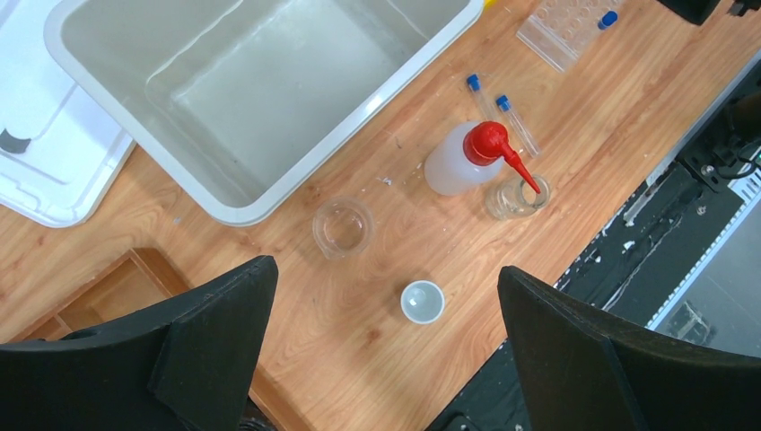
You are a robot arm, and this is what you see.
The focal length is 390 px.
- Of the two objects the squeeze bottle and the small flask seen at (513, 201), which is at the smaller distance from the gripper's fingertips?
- the squeeze bottle
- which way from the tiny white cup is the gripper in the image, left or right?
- left
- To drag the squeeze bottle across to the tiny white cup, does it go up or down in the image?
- down
